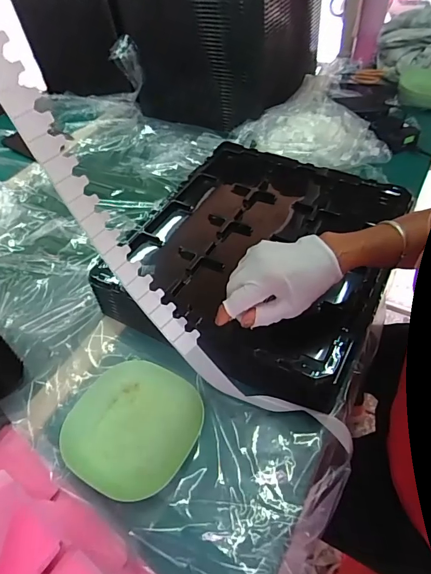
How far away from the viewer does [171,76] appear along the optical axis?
100.9cm

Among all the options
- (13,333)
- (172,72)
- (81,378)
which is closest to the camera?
(81,378)

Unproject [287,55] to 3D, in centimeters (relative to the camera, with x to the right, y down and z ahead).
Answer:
(19.1, -61.6, 105.8)

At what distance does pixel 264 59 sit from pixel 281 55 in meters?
0.050

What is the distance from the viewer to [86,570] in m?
0.311

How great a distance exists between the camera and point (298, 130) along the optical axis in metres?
0.819

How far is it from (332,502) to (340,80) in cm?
102.1

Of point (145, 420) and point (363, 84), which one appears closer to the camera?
point (145, 420)

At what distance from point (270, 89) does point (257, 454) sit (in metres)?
1.023

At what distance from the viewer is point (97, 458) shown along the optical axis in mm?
441

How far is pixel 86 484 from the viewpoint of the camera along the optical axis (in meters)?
0.419

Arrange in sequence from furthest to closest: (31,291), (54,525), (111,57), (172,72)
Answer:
(172,72), (111,57), (31,291), (54,525)

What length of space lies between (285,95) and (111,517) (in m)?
1.132

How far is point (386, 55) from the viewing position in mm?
1058

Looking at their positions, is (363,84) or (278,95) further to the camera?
(278,95)

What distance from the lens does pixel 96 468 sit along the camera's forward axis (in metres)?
0.432

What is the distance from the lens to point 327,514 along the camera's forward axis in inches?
15.90

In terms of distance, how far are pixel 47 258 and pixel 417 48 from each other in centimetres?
103.8

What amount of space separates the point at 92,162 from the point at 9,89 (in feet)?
1.972

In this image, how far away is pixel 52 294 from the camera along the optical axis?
0.616 metres

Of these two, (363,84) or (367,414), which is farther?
(367,414)

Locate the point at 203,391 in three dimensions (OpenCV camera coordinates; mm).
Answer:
(-15, 125, 477)

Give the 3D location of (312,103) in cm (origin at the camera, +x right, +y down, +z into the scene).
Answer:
(20.7, -39.2, 84.8)
